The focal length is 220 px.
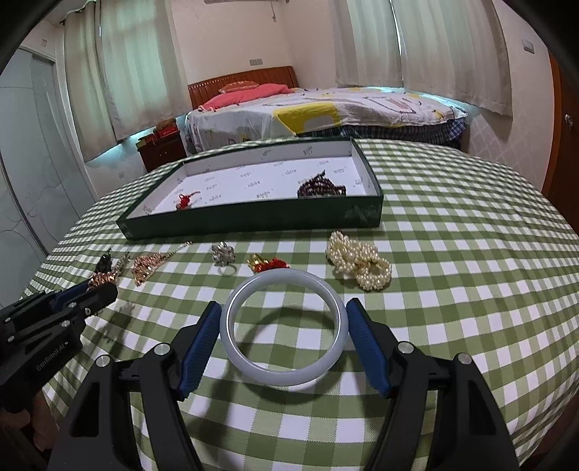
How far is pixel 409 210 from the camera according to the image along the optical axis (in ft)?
0.698

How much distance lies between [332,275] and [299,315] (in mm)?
42

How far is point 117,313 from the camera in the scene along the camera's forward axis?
166mm

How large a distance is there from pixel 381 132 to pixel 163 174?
0.760 metres

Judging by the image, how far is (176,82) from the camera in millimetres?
1643

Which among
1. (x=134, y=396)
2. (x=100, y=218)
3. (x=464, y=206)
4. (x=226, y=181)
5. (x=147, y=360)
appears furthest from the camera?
(x=100, y=218)

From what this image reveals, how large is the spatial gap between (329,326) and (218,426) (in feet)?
0.305

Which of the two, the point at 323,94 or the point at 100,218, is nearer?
the point at 100,218

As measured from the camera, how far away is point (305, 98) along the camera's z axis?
814 millimetres

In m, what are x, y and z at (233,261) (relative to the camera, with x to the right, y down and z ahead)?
(-0.044, 0.011, 0.196)

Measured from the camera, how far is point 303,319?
142 millimetres

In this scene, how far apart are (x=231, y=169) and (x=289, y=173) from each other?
0.126 m

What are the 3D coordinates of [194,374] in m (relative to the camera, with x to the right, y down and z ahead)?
(-0.034, 0.048, 0.070)

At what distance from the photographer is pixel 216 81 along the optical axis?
1.909 meters

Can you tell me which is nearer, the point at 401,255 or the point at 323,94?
the point at 401,255

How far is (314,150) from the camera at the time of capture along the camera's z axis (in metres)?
0.351

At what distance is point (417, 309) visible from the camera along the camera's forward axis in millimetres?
128
